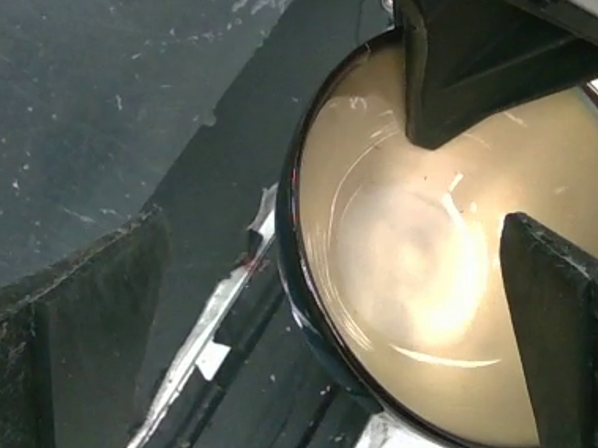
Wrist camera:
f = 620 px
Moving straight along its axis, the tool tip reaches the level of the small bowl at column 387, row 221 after 3.2 centimeters.
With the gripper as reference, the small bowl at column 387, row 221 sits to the right.
